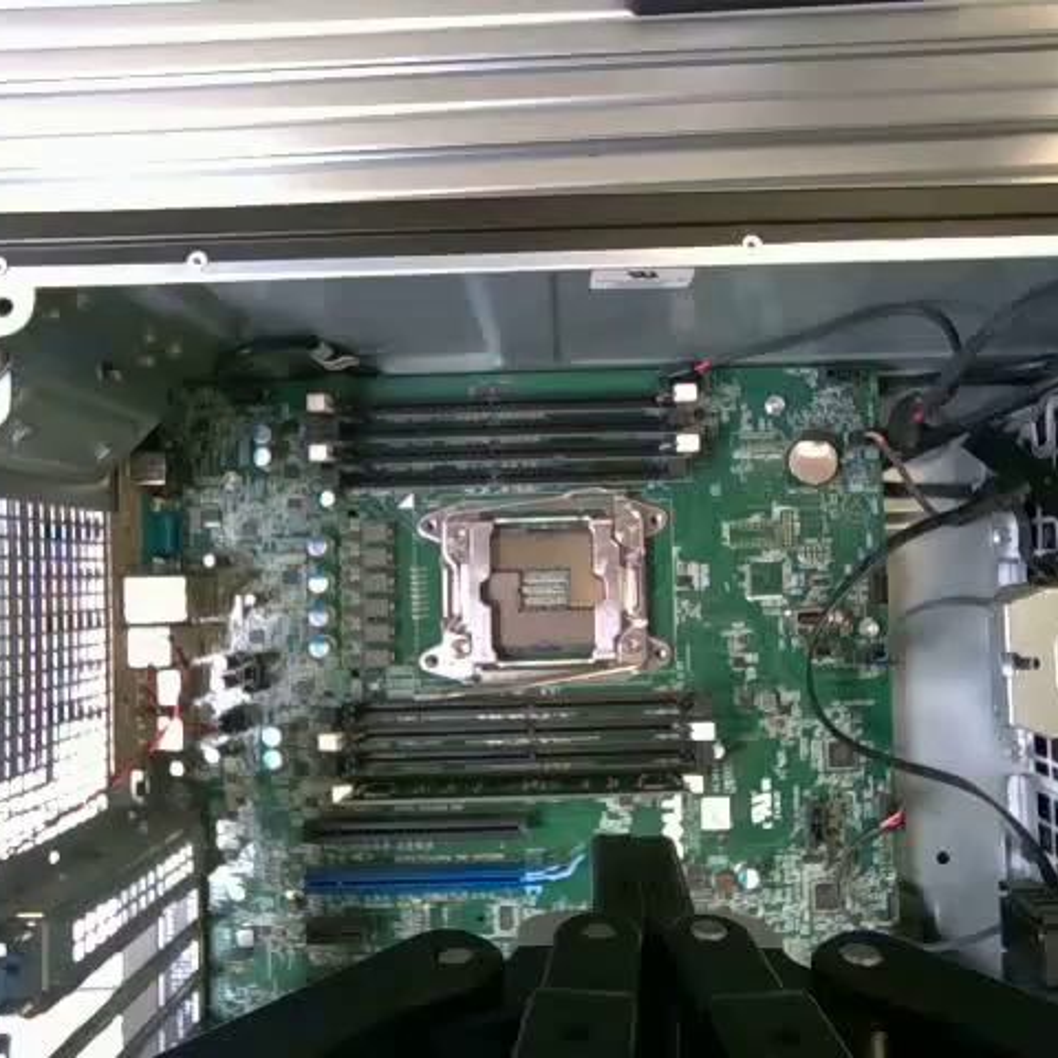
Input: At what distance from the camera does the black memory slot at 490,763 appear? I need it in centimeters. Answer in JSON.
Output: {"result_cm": 35.4}
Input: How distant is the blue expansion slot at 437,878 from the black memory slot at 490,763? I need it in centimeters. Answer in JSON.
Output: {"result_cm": 5.1}
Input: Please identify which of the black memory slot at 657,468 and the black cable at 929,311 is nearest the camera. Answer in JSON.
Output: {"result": "black cable"}
